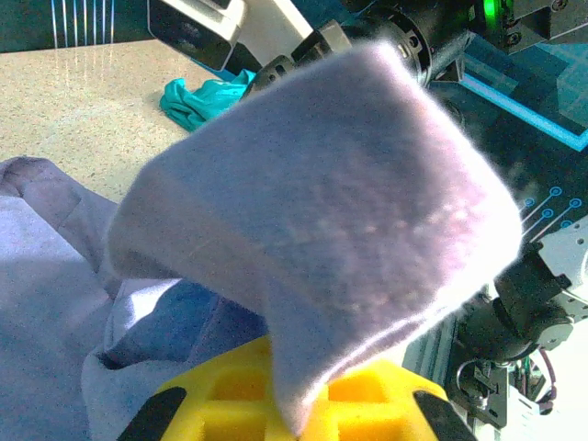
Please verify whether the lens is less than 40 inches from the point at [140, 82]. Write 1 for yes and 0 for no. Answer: 1
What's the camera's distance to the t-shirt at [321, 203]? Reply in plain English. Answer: The camera's distance to the t-shirt at [321, 203] comes out to 2.1 inches.
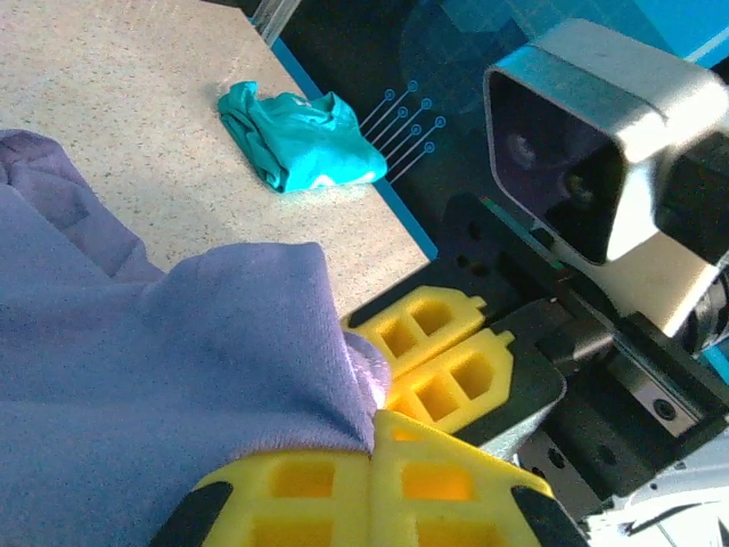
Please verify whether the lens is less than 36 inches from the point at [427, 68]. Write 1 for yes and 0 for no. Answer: 1
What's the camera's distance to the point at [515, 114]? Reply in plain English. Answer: The camera's distance to the point at [515, 114] comes out to 3.9 inches.
